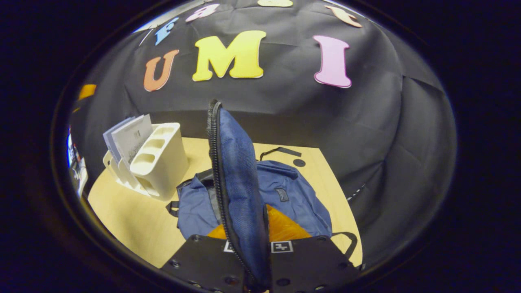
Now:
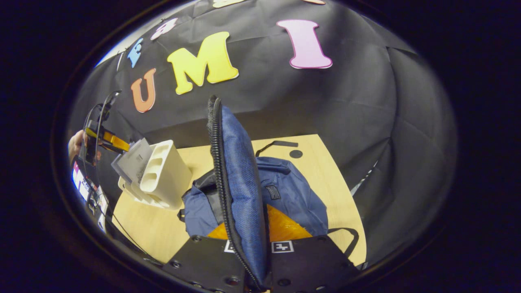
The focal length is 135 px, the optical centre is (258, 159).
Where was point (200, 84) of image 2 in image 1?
[221, 75]
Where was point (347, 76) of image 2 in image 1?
[359, 99]
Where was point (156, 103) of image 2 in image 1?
[167, 85]
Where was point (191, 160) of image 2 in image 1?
[190, 150]
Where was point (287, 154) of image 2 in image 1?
[291, 161]
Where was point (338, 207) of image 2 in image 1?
[337, 214]
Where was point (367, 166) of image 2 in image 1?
[357, 185]
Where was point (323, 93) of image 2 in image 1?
[335, 111]
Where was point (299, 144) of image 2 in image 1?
[302, 154]
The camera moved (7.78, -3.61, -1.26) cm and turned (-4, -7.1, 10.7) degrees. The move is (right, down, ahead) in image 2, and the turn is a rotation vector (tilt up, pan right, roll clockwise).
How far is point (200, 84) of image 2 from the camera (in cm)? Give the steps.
In image 1: (221, 75)
Lens distortion: too large to triangulate
Depth ≈ 48.8 cm
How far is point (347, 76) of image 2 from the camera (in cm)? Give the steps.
In image 1: (359, 99)
Lens distortion: too large to triangulate
Depth ≈ 35.7 cm
